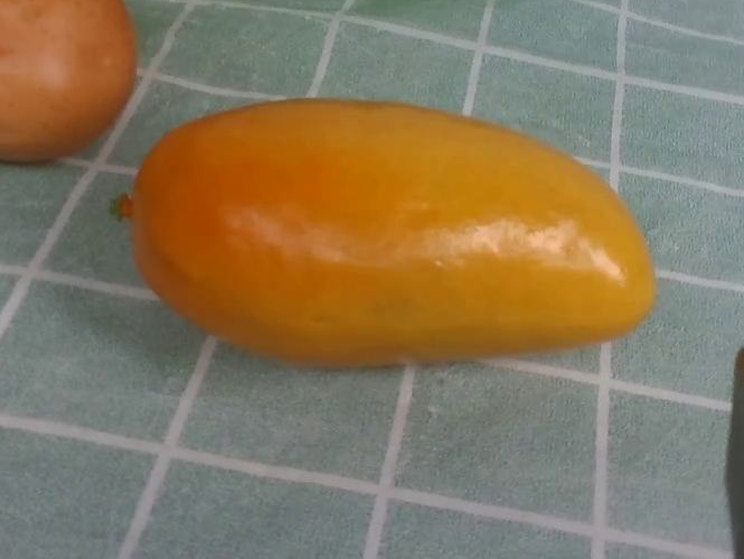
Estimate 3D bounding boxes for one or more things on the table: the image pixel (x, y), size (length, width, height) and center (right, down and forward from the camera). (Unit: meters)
1. orange mango: [317, 233], [0.112, 0.050, 0.055], [0.005, -0.006, 0.235] m

